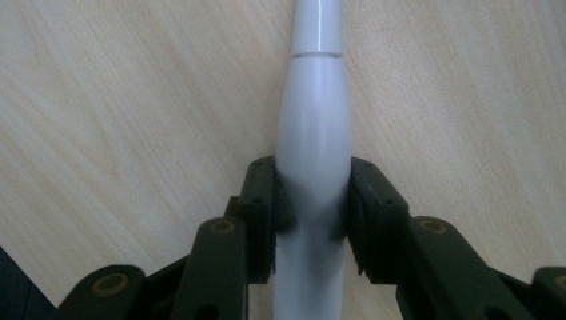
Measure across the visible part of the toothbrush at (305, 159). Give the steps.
Real span ≈ 2.1 cm
Endpoints: (276, 159), (350, 160)
Span in pixels = sqrt((350 - 276)^2 + (160 - 159)^2) = 74 px
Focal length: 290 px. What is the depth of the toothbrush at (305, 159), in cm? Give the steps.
Distance from the camera = focal length * real span / span in pixels = 290 * 2.1 / 74 = 8.2 cm
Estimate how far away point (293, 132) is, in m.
0.081
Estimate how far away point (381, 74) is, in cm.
10.1
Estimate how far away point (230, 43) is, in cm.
10.0
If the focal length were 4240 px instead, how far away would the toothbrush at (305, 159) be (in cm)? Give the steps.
Distance from the camera = focal length * real span / span in pixels = 4240 * 2.1 / 74 = 120.3 cm
